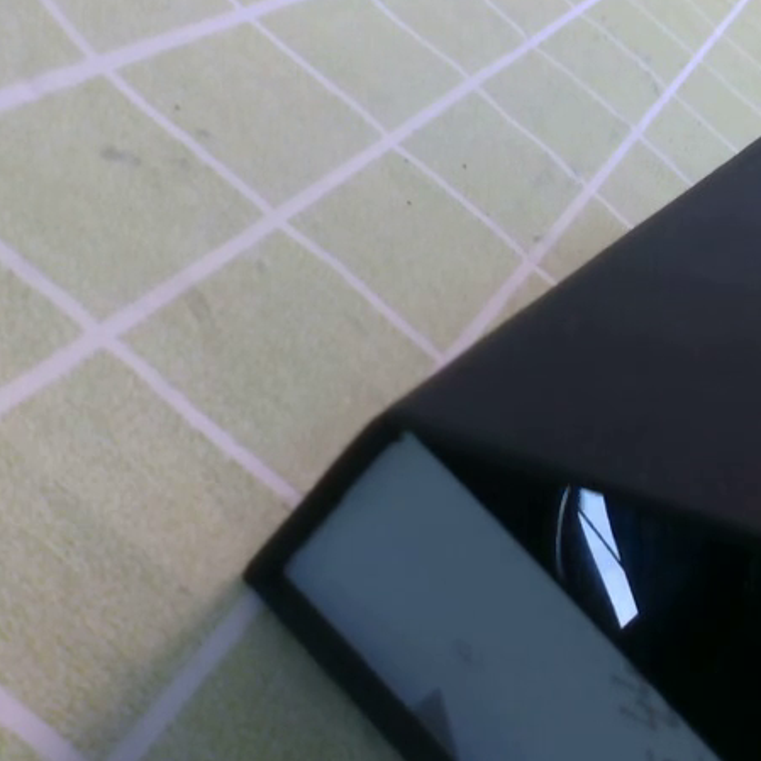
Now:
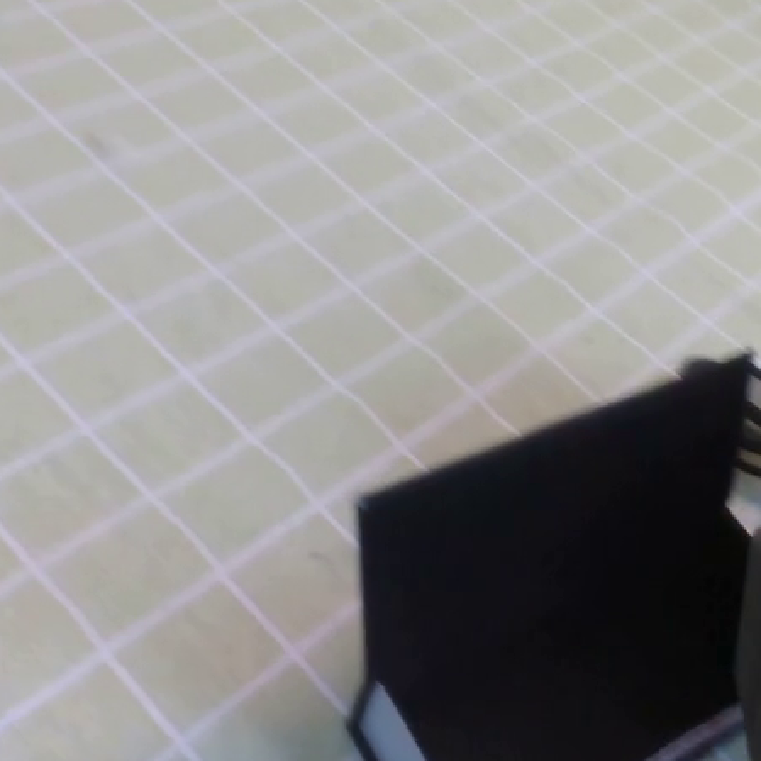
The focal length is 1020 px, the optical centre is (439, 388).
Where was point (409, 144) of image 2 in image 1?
out of view
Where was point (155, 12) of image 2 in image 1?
out of view
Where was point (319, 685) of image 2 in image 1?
[190, 414]
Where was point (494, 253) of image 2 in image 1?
out of view
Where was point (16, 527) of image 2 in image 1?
out of view
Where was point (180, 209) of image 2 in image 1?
out of view
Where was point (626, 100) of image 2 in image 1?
out of view
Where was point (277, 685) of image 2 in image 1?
[87, 410]
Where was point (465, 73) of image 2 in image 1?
out of view
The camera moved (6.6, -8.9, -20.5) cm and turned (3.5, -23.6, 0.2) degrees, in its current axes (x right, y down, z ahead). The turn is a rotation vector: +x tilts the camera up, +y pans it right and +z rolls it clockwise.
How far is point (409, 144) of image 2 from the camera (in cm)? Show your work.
In image 1: out of view, so can't triangulate
Depth ≈ 56.2 cm
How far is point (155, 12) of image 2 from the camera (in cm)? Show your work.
In image 1: out of view, so can't triangulate
Depth ≈ 59.2 cm
